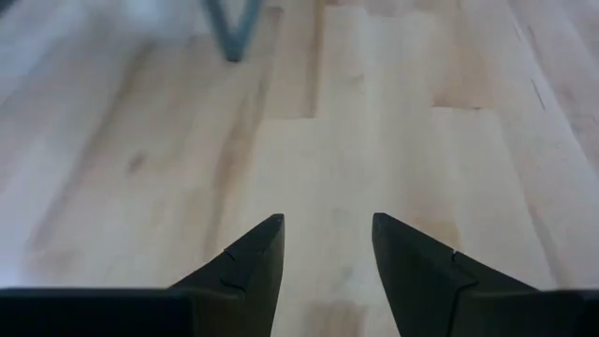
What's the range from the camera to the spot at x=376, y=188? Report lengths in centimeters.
~19.2 cm
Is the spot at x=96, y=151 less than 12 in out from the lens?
yes
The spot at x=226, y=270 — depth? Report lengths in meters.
~0.064 m
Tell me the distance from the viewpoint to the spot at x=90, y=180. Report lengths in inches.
~8.4 in
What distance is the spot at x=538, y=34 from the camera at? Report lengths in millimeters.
~259 mm
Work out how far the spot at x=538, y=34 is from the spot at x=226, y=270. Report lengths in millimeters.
~325 mm
